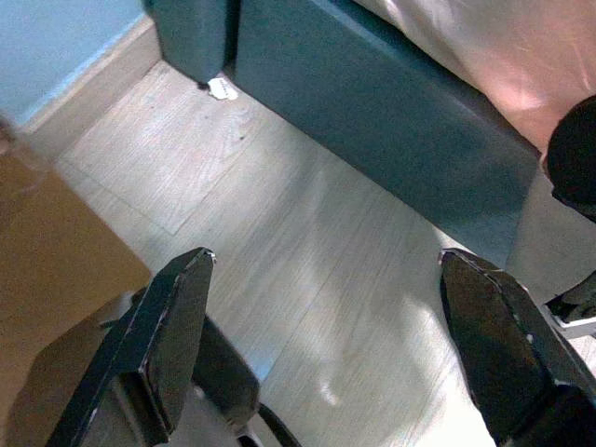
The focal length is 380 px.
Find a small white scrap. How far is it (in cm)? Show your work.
Location: (220, 88)
Edges: (210, 80), (230, 100)
Apparent size = √((230 - 210)² + (100 - 80)²) = 28 px
Physical size ≈ 4.3 cm
Depth = focal length × physical size / apparent size = 380 × 4.3 / 28 = 58.4 cm
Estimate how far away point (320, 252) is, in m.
0.53
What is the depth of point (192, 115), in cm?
56.9
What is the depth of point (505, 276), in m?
0.09
